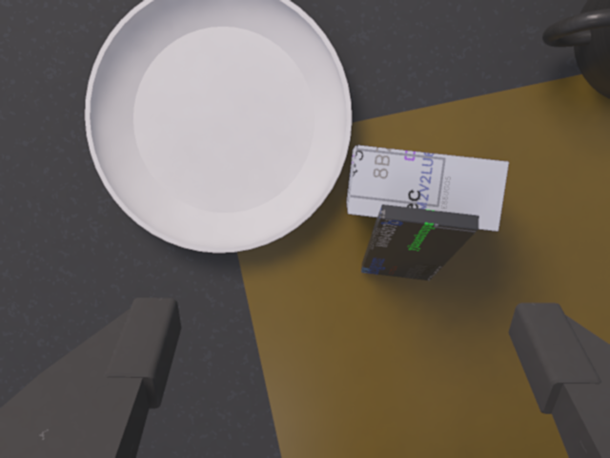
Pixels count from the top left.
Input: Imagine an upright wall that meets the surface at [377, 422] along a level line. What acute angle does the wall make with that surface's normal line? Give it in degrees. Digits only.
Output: 0
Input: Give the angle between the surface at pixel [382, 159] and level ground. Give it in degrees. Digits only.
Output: 0
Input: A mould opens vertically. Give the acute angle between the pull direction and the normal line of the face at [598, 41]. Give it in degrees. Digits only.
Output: 90
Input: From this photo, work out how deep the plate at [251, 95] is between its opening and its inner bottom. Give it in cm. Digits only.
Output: 2.2
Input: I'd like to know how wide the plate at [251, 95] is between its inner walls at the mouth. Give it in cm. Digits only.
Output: 18.4
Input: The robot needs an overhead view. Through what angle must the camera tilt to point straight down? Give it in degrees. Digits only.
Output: 8
